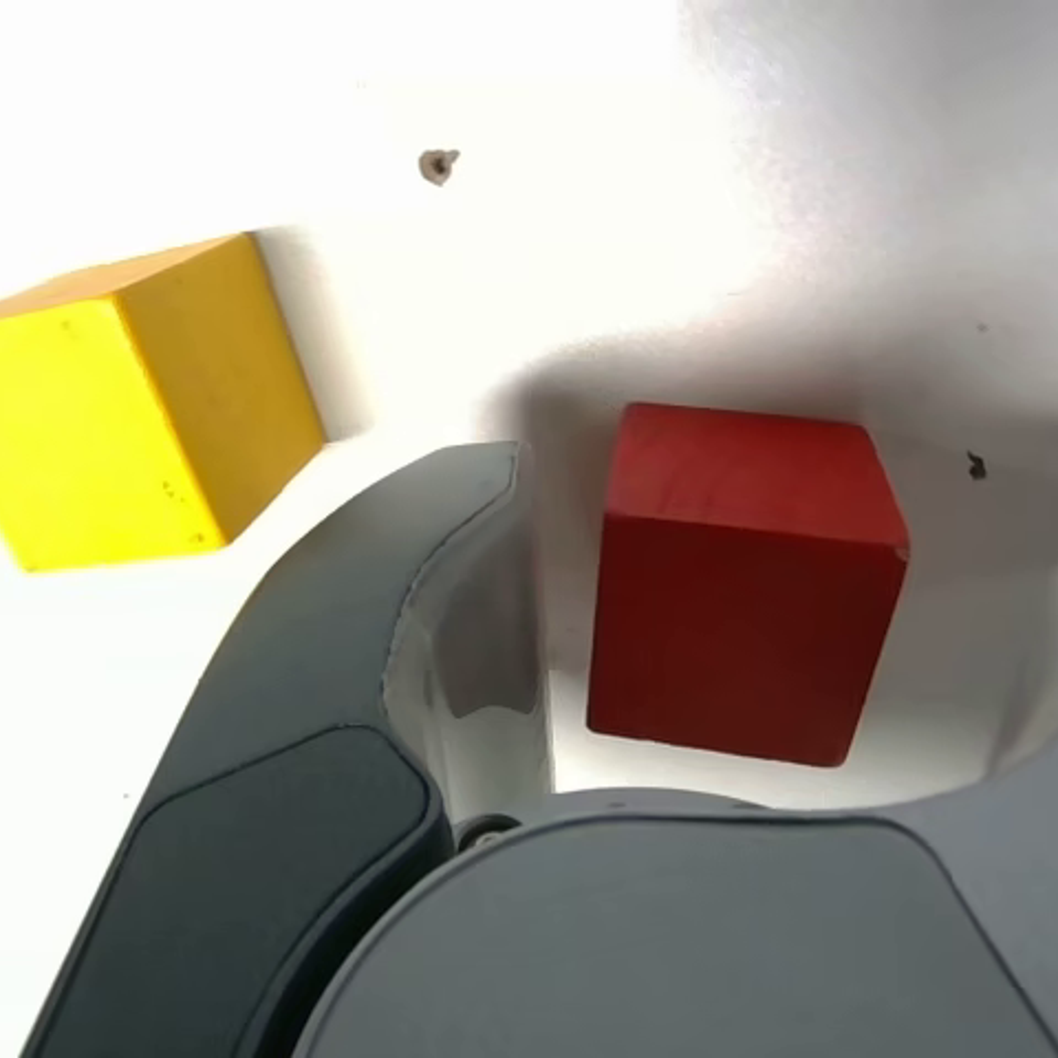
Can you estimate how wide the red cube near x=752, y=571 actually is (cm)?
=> roughly 3.9 centimeters
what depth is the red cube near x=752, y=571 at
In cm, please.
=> roughly 11.3 centimeters
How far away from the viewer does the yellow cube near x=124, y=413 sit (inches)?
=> roughly 4.8 inches
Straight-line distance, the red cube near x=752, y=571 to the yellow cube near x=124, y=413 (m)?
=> roughly 0.089 meters
